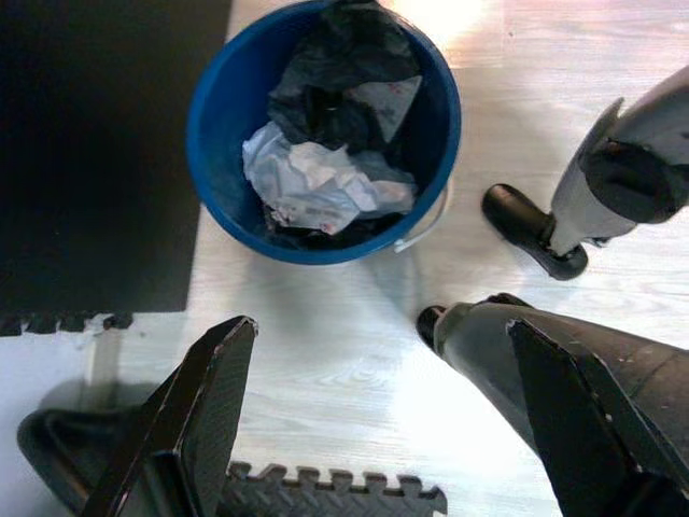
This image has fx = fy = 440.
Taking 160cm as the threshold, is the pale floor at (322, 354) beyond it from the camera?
no
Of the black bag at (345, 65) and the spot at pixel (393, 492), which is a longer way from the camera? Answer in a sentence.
As for the black bag at (345, 65) and the spot at pixel (393, 492), the farther away is the spot at pixel (393, 492).
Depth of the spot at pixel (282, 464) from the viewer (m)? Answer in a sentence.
Measured from the camera, the spot at pixel (282, 464) is 0.661m away.
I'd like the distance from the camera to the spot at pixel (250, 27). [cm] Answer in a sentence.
The spot at pixel (250, 27) has a depth from the camera of 49.5cm.
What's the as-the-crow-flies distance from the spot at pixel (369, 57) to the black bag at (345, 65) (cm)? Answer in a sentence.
The segment joining the spot at pixel (369, 57) and the black bag at (345, 65) has a length of 3.3cm.
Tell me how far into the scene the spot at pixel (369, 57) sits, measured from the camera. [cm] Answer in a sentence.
The spot at pixel (369, 57) is at a depth of 50.2cm.
